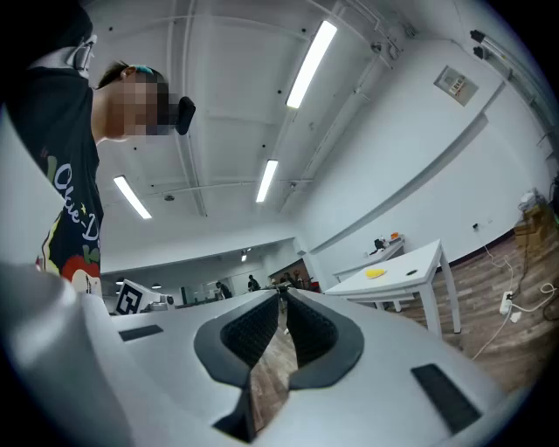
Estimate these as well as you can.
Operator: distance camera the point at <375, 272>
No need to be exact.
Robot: 0.8 metres
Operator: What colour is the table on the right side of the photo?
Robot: The table on the right is white.
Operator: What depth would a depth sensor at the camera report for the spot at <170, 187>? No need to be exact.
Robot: 2.5 metres
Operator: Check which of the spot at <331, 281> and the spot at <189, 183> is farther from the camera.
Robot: the spot at <331, 281>
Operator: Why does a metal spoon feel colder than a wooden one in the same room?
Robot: Metal conducts heat away from your hand faster than wood does, so it feels colder even at the same temperature.
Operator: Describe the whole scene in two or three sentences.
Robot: A wide-angle view from a gripper shows a large indoor room with pale walls and long ceiling lights. A person in a dark printed shirt stands on the left, and a table with a small yellow item on it is on the right. The floor looks like wood, and some cables lie on it near the right wall.
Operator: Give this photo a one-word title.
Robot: Workshop
